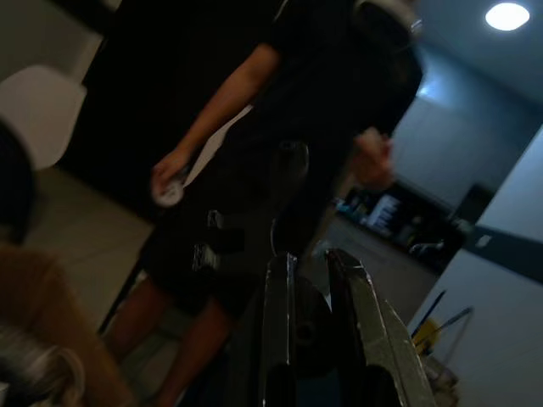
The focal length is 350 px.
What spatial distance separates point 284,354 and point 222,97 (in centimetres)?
87.8

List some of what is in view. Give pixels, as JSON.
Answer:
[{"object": "person", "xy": [280, 135]}]

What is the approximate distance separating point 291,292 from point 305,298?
0.014 meters

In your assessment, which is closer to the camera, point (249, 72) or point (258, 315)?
point (258, 315)

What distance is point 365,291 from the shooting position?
0.082 m

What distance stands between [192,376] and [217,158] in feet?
2.123

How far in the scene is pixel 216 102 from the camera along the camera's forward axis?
34.78 inches

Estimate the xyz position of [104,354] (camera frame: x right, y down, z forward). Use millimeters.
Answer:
(-212, 189, 424)

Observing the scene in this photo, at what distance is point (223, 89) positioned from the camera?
89.6cm

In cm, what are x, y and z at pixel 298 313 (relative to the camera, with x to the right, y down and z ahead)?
(0.6, 3.0, 9.4)

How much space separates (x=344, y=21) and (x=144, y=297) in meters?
0.854

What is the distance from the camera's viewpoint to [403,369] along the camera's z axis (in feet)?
0.216

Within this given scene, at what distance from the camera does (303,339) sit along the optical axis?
9.0cm

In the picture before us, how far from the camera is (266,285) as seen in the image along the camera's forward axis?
0.087m

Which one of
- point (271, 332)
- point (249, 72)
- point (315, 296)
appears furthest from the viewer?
point (249, 72)

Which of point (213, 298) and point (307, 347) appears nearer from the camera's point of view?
point (307, 347)

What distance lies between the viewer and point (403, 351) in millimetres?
70

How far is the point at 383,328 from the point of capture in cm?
7.4
